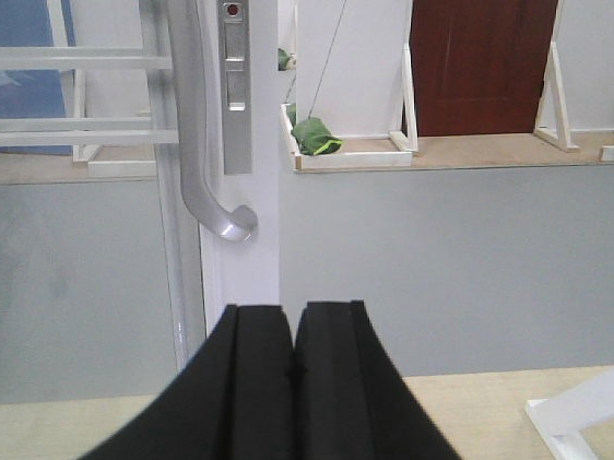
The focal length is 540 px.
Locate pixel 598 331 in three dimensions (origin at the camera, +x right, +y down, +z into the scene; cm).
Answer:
(82.9, 28.8, 159.4)

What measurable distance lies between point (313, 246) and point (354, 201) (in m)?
0.455

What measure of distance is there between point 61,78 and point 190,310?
0.259m

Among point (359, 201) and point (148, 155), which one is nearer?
point (148, 155)

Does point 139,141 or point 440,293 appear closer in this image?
point 139,141

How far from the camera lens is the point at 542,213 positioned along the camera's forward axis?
228.9cm

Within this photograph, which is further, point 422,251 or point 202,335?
point 422,251

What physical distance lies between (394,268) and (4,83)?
1521 mm

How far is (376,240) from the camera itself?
6.652 ft

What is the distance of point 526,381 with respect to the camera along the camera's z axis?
4.481 ft

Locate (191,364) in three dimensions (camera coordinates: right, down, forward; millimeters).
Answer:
(-20, 24, 96)

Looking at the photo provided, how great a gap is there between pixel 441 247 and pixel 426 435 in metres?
1.977

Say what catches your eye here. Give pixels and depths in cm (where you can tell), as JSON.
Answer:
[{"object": "handle", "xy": [190, 162], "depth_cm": 44.5}, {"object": "dark red door", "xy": [485, 42]}, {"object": "stile", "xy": [262, 216], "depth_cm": 52.9}, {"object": "lock plate", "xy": [236, 69], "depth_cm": 46.0}]

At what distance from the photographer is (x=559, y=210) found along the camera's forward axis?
2.315 m

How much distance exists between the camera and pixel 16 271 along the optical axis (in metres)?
0.572

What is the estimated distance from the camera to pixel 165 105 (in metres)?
0.464

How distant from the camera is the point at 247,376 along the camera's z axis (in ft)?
0.304

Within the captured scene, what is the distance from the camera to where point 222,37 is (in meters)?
0.444
